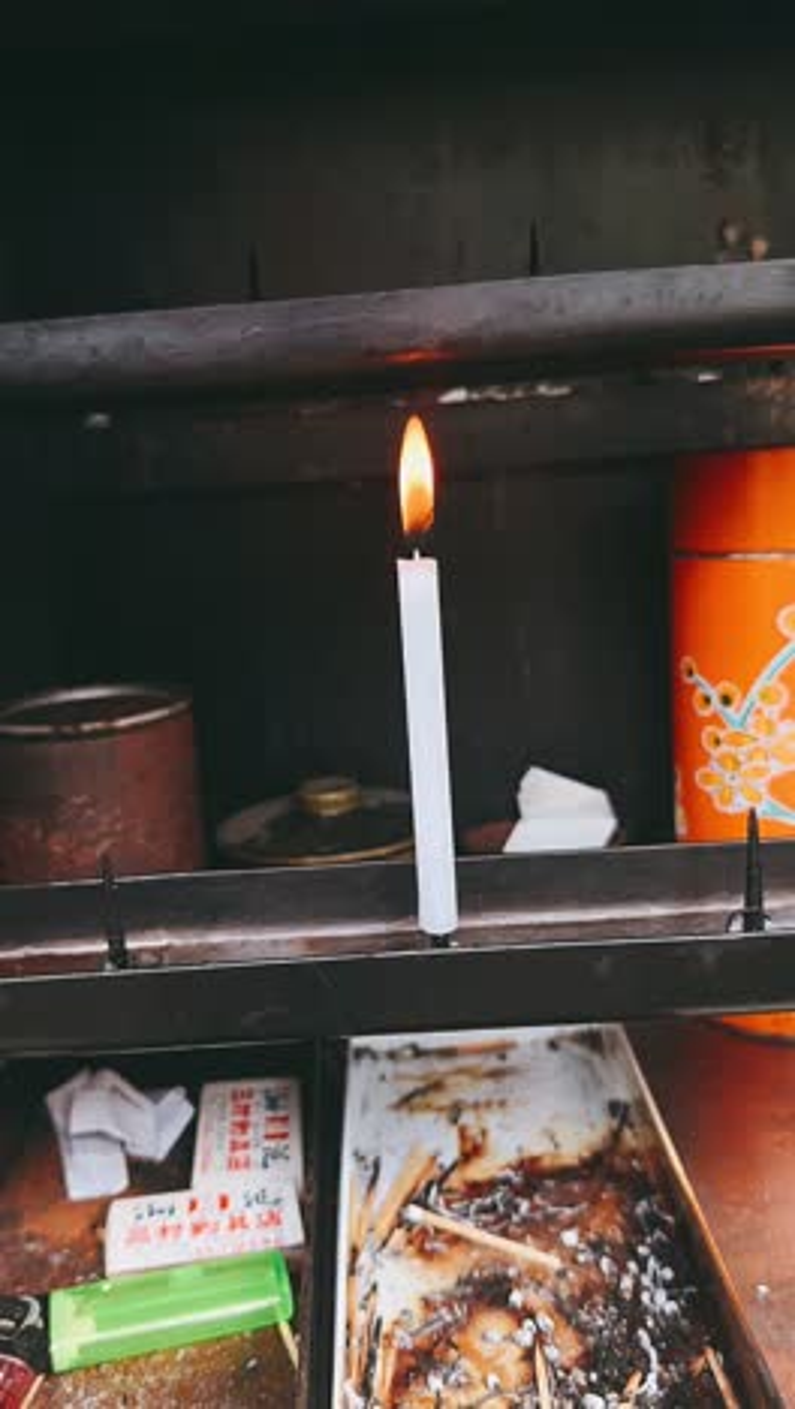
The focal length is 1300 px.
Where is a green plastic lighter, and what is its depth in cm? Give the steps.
Pixel: (167, 1308)
Edges: (49, 1335), (287, 1284)
Span in the image = sqrt((287 - 49)**2 + (1335 - 1284)**2) = 243 px
Real span ~ 6.1 cm
Distance from the camera = focal length * real span / span in the image = 1300 * 6.1 / 243 = 32.6 cm
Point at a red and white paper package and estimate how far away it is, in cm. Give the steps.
Pixel: (200, 1223)
Edges: (106, 1241), (299, 1211)
Span in the image = sqrt((299 - 106)**2 + (1241 - 1211)**2) = 195 px
Real span ~ 5.3 cm
Distance from the camera = focal length * real span / span in the image = 1300 * 5.3 / 195 = 35.3 cm
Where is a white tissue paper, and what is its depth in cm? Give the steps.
Pixel: (112, 1130)
Edges: (61, 1151), (185, 1097)
Span in the image = sqrt((185 - 61)**2 + (1151 - 1097)**2) = 135 px
Real span ~ 4.1 cm
Distance from the camera = focal length * real span / span in the image = 1300 * 4.1 / 135 = 39.5 cm
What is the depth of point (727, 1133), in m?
0.37
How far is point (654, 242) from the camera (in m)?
0.47
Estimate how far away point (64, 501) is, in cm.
48.9
